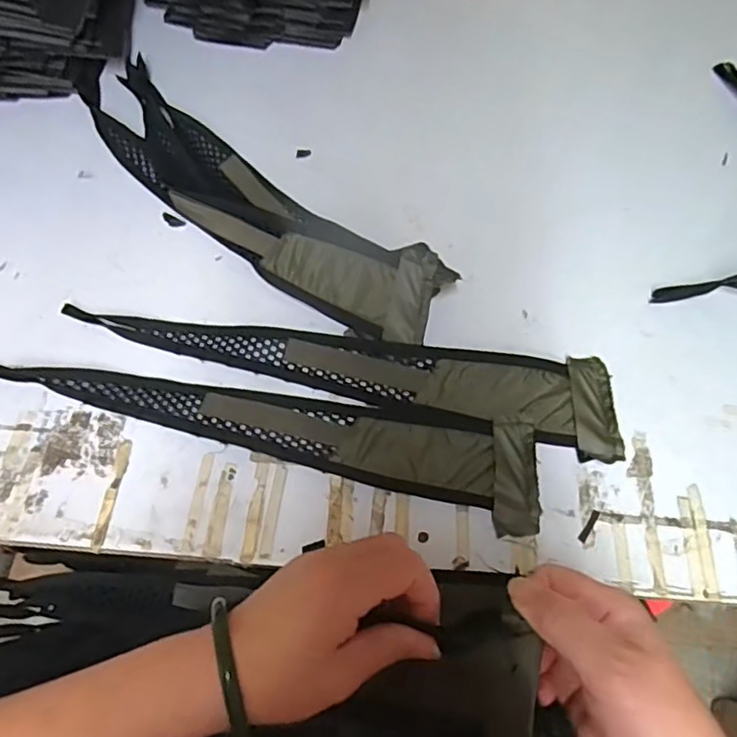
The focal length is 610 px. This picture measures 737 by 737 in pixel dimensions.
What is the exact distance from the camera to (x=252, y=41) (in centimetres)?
71.0

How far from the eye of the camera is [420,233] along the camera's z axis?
58.1 centimetres

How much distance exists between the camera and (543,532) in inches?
18.07

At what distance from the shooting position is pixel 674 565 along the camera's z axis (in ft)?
1.469

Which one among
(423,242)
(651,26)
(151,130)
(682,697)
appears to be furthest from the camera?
(651,26)

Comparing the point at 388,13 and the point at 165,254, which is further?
the point at 388,13

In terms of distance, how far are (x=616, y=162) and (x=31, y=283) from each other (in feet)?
1.944

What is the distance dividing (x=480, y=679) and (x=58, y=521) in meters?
0.341

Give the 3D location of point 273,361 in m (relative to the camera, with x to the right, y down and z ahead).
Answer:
(-0.083, -0.006, 0.528)

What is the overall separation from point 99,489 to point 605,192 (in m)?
0.544

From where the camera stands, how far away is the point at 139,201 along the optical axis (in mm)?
605

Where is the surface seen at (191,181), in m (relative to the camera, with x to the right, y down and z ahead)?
(-0.177, -0.186, 0.603)

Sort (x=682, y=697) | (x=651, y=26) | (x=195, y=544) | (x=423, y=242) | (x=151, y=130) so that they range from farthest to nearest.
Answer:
(x=651, y=26)
(x=151, y=130)
(x=423, y=242)
(x=195, y=544)
(x=682, y=697)

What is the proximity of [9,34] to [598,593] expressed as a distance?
71.9cm

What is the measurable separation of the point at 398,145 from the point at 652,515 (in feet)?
1.436

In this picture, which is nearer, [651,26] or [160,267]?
[160,267]

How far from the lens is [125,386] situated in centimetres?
51.3

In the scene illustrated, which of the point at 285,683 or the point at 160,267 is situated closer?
the point at 285,683

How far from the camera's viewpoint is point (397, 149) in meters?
0.644

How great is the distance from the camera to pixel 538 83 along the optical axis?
0.680 metres

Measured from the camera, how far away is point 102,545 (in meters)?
0.464

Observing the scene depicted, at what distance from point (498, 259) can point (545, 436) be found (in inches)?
7.10

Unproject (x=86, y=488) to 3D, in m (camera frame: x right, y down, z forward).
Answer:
(-0.224, 0.095, 0.482)
